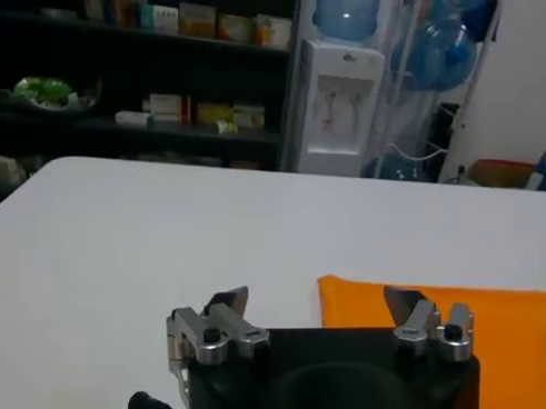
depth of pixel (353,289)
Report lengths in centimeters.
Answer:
The depth is 34.7 centimeters.
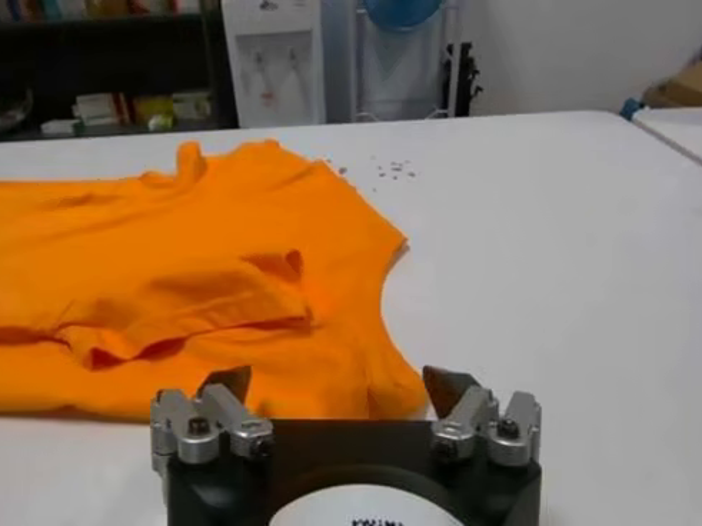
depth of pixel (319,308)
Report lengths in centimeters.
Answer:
The depth is 29.7 centimeters.
